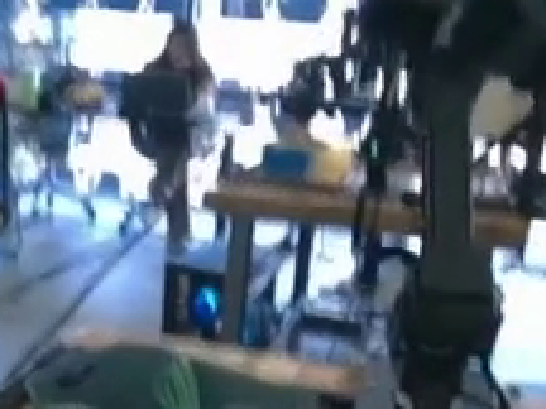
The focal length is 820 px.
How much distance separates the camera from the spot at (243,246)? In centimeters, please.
The z-distance from the camera to the spot at (243,246) is 203.6 cm.
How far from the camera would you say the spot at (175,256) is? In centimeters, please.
The spot at (175,256) is at a depth of 277.0 cm.
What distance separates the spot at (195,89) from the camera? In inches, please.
Measured from the camera, the spot at (195,89) is 158.6 in away.
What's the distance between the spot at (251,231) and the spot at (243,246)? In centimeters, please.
In the real scene, the spot at (251,231) and the spot at (243,246) are separated by 4.5 cm, point to point.
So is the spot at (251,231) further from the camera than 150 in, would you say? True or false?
false
